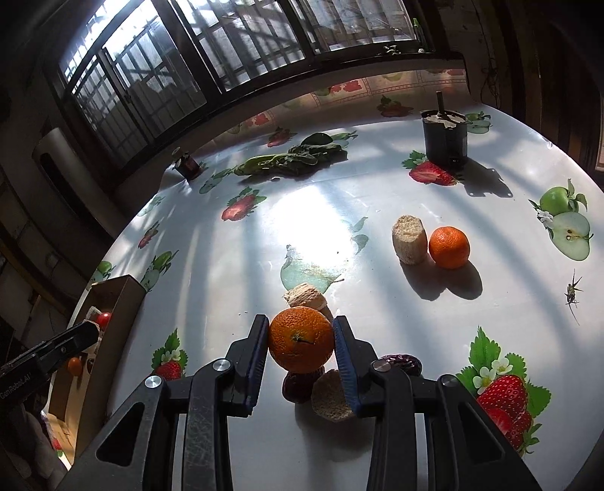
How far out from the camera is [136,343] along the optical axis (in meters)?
0.225

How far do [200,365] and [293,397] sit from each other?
9.8 centimetres

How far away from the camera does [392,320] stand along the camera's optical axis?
144mm

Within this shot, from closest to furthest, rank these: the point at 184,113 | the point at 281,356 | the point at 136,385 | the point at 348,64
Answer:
the point at 281,356 → the point at 136,385 → the point at 348,64 → the point at 184,113

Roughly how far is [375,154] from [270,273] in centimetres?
22.6

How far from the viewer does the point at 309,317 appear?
0.113 m

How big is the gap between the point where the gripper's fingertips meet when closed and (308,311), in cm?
1.6

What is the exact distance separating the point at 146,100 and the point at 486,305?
196.5 cm

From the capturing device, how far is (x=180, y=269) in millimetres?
283

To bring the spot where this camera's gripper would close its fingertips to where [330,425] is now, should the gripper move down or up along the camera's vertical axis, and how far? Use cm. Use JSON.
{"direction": "down", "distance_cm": 6.3}

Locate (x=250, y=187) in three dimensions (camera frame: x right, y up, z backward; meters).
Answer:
(-0.080, 0.121, -0.363)

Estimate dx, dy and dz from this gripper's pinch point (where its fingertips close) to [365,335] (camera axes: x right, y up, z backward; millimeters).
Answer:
(43, -14, -16)

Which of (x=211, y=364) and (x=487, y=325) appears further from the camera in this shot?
(x=487, y=325)

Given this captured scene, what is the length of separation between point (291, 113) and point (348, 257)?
455 mm

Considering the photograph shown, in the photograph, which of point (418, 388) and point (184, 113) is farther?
point (184, 113)

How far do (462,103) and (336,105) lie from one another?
29.2 cm

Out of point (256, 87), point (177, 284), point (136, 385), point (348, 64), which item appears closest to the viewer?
point (136, 385)

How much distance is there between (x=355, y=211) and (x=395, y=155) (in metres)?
0.128

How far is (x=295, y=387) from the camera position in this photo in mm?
121

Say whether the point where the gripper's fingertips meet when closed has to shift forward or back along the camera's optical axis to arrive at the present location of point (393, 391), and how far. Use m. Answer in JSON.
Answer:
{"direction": "back", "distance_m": 0.067}

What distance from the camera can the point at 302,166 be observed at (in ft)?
1.054

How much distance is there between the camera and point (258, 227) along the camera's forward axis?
0.271 m

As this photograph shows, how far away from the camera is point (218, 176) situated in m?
0.480

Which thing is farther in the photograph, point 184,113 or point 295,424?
point 184,113

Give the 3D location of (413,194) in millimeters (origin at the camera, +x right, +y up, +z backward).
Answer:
(120, 69, -214)

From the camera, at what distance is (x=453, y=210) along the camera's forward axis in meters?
0.180

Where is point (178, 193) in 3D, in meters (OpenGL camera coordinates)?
(-0.315, 0.176, -0.535)
